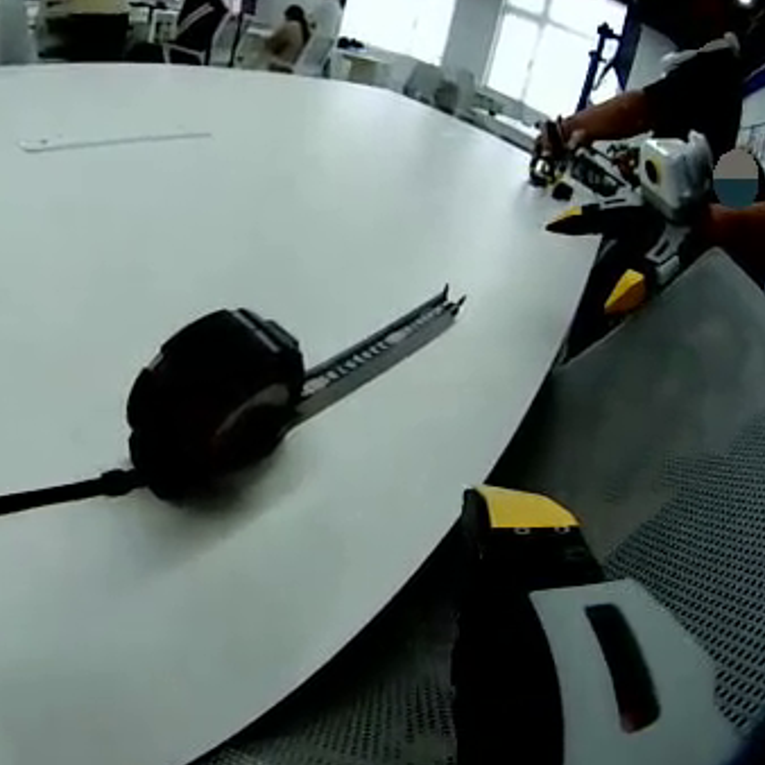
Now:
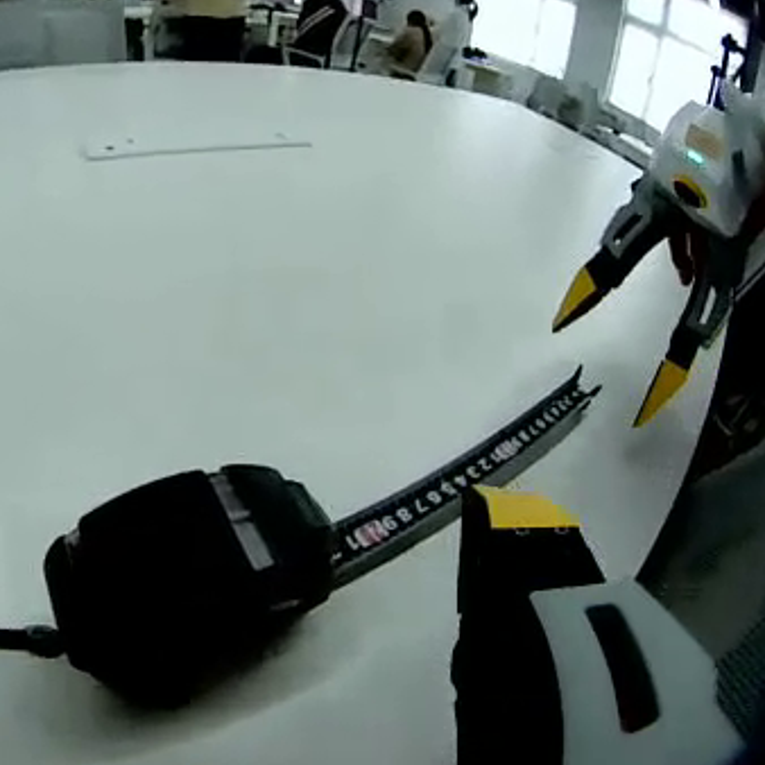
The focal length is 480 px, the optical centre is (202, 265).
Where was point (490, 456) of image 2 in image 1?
[384, 340]
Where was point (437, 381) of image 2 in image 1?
[338, 298]
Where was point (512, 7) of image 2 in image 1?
[391, 0]
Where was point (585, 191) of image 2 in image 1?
[460, 165]
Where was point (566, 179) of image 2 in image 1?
[443, 156]
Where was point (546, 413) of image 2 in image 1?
[423, 315]
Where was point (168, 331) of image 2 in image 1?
[135, 275]
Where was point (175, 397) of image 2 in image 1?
[153, 317]
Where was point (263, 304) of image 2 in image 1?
[200, 253]
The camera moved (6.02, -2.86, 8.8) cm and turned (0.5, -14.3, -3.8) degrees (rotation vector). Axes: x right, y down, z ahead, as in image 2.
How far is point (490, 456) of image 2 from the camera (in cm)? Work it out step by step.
Same point in image 1: (384, 340)
Lens distortion: too large to triangulate
Depth ~ 20.0 cm
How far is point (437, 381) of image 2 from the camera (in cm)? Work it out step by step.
Same point in image 1: (338, 298)
Lens distortion: too large to triangulate
Depth ~ 25.5 cm
